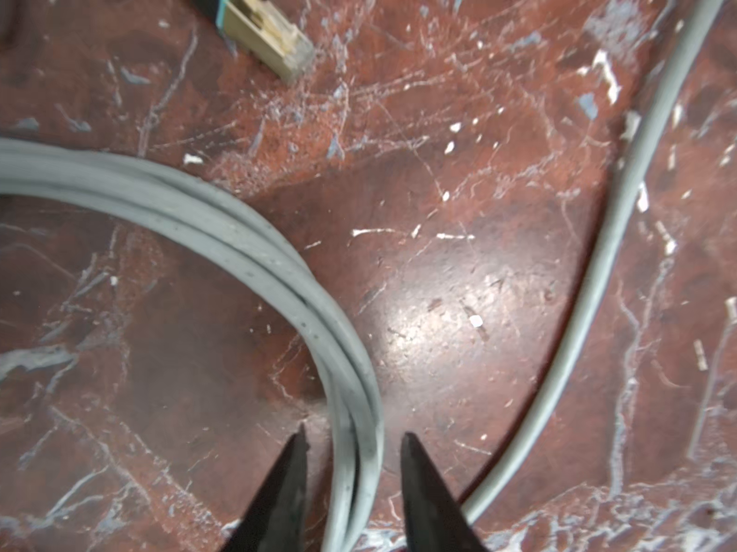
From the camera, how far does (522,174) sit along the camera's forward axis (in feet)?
0.36

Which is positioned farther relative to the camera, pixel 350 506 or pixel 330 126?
pixel 350 506

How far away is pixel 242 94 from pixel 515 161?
9.0 cm

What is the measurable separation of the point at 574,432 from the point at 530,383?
3.3 cm

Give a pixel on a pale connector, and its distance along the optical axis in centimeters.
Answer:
[269,40], 7.9 centimeters

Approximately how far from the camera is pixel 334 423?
109mm

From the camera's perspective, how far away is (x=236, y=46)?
0.09 meters

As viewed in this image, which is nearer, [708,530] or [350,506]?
[350,506]

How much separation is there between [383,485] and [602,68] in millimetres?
163

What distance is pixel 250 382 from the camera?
0.359ft

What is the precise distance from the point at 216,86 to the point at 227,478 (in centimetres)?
12.7

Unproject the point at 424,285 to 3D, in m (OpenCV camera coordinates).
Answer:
(0.020, 0.003, 0.113)

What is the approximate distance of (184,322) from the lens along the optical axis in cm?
10.1

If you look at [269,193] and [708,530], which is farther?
[708,530]

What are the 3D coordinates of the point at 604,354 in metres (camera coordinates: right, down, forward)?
(0.096, 0.030, 0.132)

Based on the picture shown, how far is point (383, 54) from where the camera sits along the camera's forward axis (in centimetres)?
9.4

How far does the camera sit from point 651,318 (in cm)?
13.2

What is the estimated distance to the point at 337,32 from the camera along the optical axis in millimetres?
91
